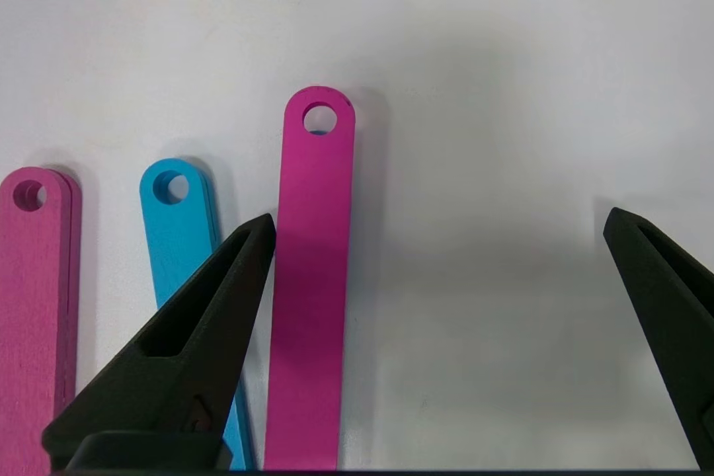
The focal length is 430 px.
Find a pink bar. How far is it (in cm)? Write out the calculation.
Pixel: (314, 205)
Opposite edges: (274, 277), (346, 281)
Size in pixels = sqrt((346 - 274)^2 + (281 - 277)^2) = 72 px
True size: about 1.9 cm
Distance from the camera = focal length * true size / size in pixels = 430 * 1.9 / 72 = 11.3 cm
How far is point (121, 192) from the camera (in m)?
0.13
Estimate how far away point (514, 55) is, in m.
0.14
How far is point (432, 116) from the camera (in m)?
0.13
